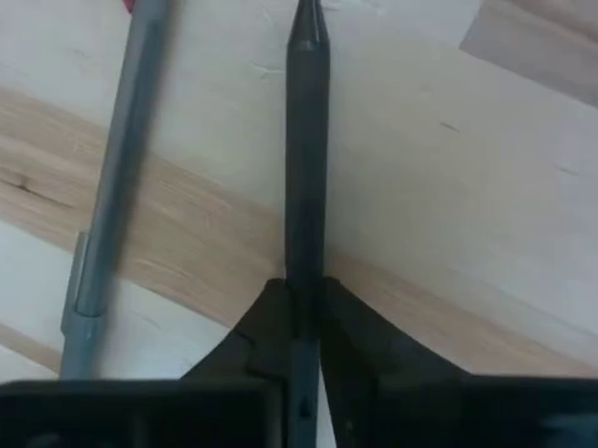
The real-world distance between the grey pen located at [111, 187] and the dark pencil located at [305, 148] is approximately 4.5 centimeters.
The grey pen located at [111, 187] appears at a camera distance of 9.0 centimeters.
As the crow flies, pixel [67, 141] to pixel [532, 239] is 10.8 centimeters.
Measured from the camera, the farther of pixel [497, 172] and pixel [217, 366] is pixel [497, 172].
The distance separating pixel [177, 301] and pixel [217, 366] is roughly 4.4 centimeters.
